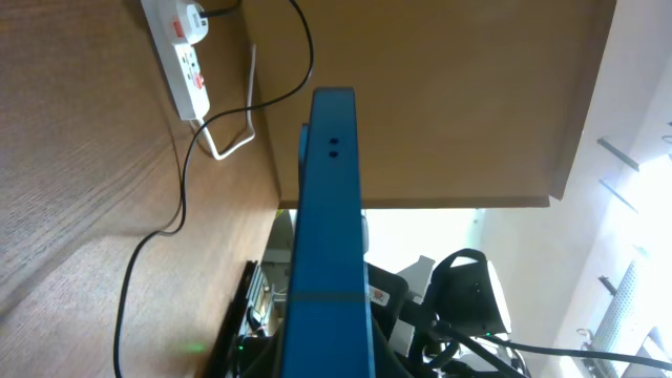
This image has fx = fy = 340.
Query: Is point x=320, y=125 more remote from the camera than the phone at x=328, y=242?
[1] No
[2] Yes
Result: 2
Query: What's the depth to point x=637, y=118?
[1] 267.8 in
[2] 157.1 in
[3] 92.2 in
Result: 3
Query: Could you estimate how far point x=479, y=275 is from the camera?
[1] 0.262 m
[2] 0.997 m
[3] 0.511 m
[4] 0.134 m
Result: 1
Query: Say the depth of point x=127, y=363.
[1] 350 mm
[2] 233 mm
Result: 1
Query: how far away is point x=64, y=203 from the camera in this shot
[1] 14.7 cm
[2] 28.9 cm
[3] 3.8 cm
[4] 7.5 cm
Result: 2
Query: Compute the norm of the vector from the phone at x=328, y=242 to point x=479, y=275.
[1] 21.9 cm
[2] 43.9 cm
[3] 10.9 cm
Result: 1
